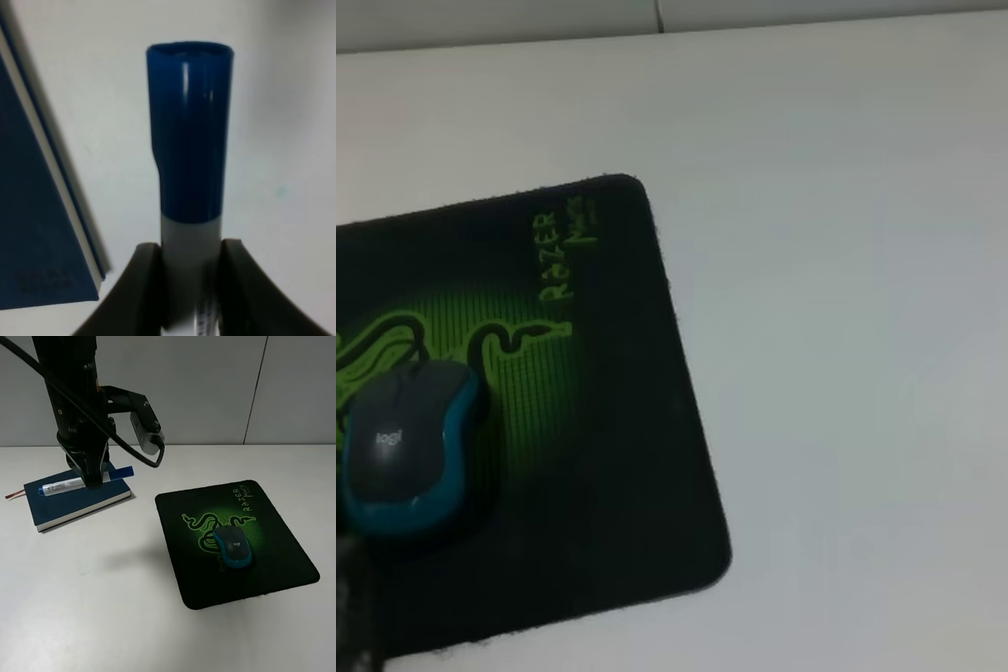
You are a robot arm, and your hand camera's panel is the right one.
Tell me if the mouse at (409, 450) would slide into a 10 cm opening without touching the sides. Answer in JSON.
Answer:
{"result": true}
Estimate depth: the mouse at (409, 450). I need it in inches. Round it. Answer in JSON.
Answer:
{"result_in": 15}
